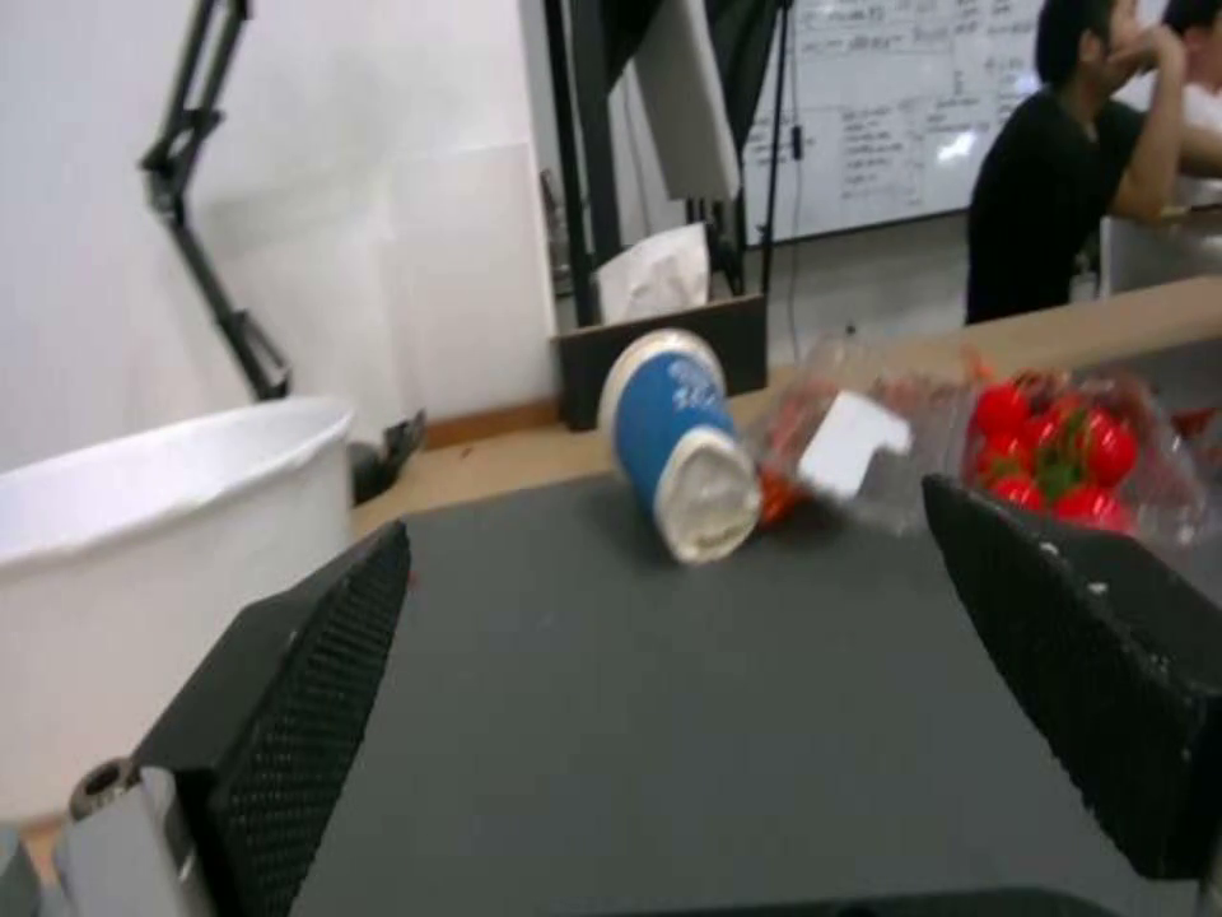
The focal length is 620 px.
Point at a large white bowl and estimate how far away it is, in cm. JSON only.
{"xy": [138, 539], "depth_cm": 22.9}
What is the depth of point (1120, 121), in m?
1.574
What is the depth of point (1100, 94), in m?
1.591
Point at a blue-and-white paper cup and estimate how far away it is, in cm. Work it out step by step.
Pixel: (663, 418)
Opposite edges: (620, 467), (733, 429)
Size in the image = sqrt((733 - 620)^2 + (467 - 429)^2) = 119 px
True size: about 7.3 cm
Distance = focal length * true size / size in the image = 620 * 7.3 / 119 = 38.0 cm
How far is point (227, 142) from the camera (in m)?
0.642
